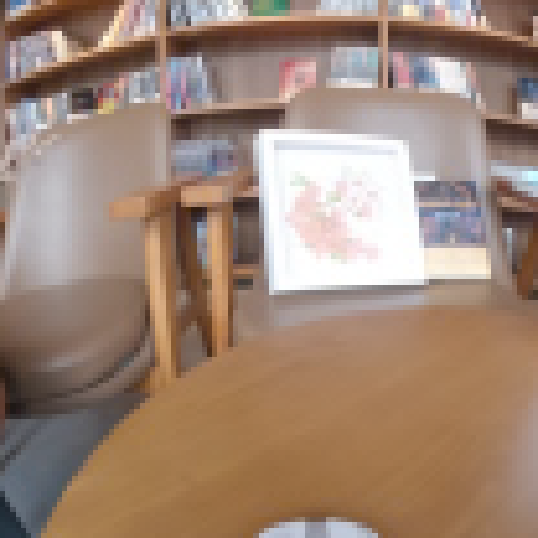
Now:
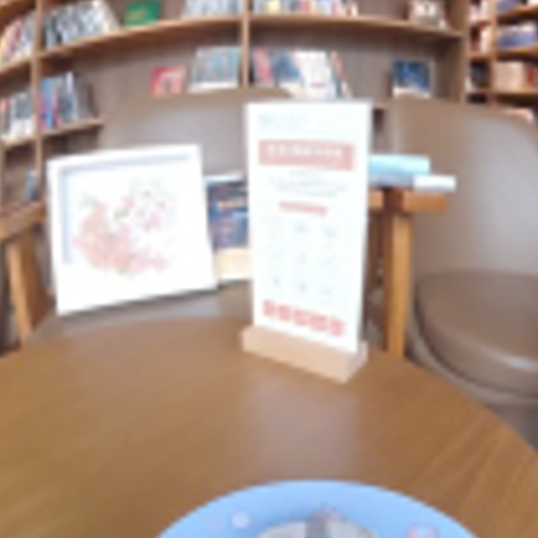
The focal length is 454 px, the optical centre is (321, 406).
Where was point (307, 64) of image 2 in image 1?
[442, 72]
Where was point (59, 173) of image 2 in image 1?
[272, 145]
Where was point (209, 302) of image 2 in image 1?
[420, 297]
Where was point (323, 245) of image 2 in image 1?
out of view
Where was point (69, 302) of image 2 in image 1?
[283, 281]
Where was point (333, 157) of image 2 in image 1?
out of view
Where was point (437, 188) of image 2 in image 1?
out of view
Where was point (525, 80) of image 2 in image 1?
out of view
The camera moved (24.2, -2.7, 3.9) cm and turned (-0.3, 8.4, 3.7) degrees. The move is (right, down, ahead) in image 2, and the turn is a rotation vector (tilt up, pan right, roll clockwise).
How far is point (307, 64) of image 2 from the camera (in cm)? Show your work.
Same point in image 1: (442, 72)
Lens distortion: too large to triangulate
Estimated depth ≈ 134.2 cm
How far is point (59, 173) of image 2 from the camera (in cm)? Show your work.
Same point in image 1: (272, 145)
Lens distortion: too large to triangulate
Estimated depth ≈ 60.4 cm
